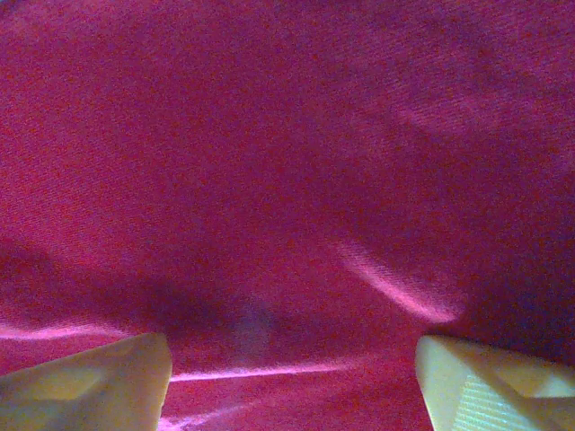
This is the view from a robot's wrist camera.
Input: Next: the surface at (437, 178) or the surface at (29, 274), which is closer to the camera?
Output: The surface at (437, 178) is closest.
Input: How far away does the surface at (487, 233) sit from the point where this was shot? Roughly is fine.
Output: 0.07 m from the camera.
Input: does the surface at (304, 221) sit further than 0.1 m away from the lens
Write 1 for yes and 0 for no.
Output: 0
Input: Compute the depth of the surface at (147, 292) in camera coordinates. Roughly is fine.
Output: Somewhere near 0.09 m.
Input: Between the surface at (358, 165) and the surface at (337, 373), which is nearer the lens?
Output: The nearer one is the surface at (358, 165).
